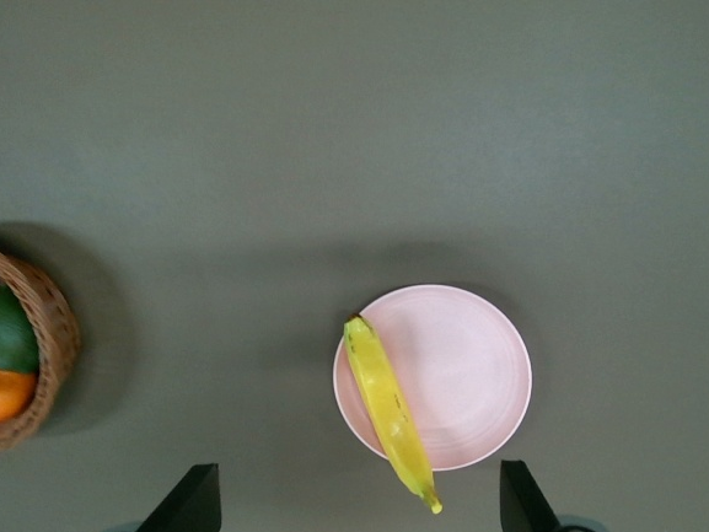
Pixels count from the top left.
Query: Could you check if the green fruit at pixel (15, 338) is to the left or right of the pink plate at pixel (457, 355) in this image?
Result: Left.
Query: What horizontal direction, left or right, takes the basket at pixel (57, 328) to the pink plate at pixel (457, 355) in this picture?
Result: Right.
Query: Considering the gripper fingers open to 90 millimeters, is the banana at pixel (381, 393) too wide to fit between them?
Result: No.
